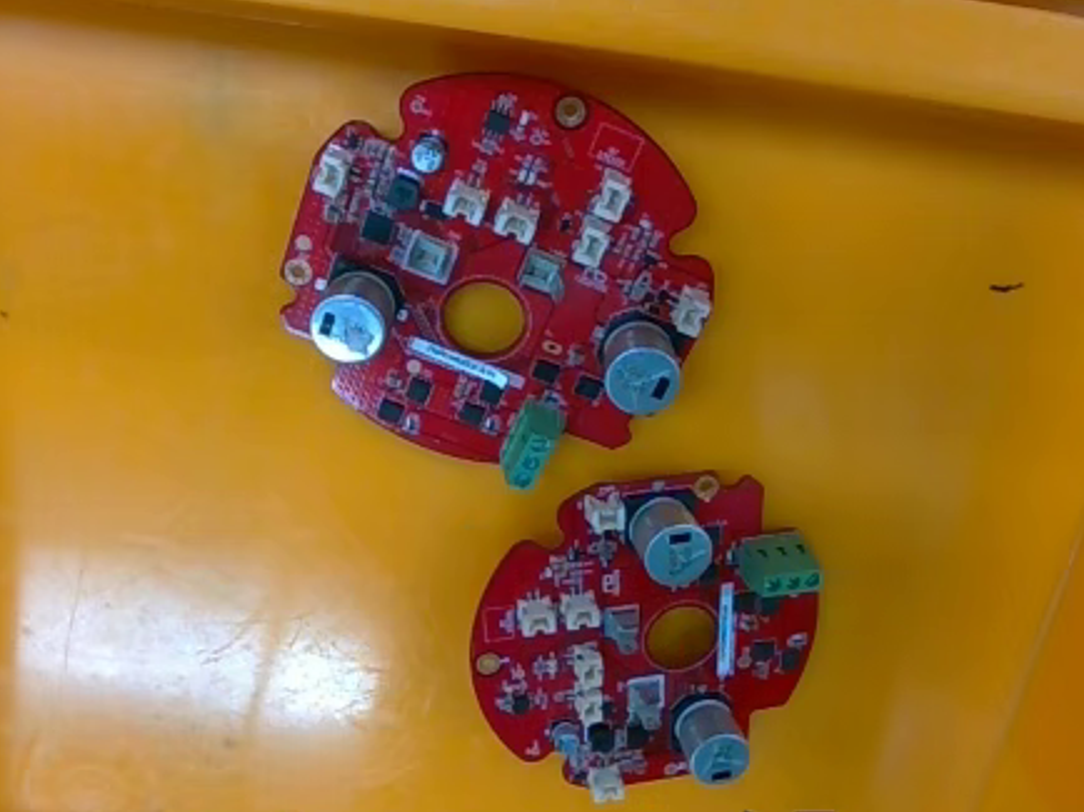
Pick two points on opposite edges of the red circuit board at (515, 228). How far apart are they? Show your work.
Actual span ~ 8.8 cm
Edge pixels: (410, 439), (581, 97)
Span in the image = sqrt((581 - 410)**2 + (439 - 97)**2) = 382 px
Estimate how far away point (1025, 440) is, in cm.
24.3
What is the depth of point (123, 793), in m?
0.274
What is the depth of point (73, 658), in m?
0.257
